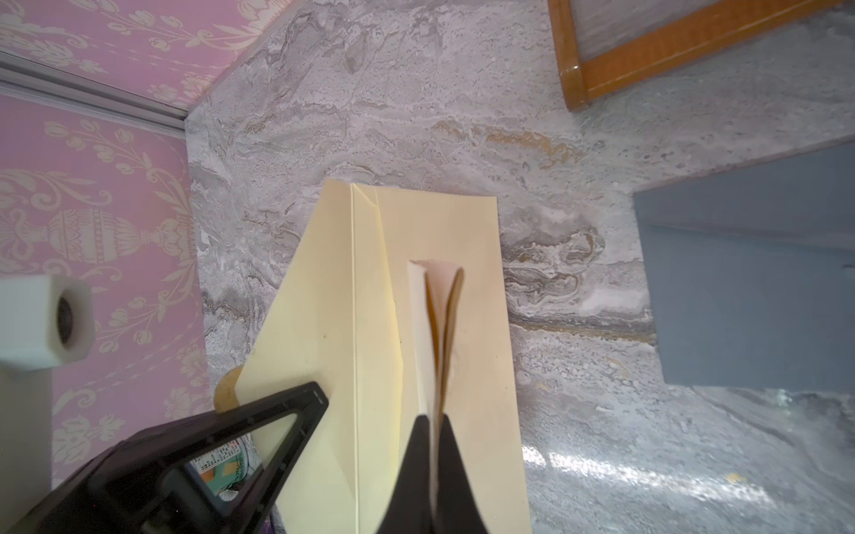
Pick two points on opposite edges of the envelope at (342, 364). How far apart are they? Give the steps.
Physical size ≈ 17.6 cm
Edge pixels: (240, 376), (510, 347)
Size in the image = √((510 - 240)² + (376 - 347)²) = 272 px
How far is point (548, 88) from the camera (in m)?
0.210
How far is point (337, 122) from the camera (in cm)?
32.3
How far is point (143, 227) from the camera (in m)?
0.518
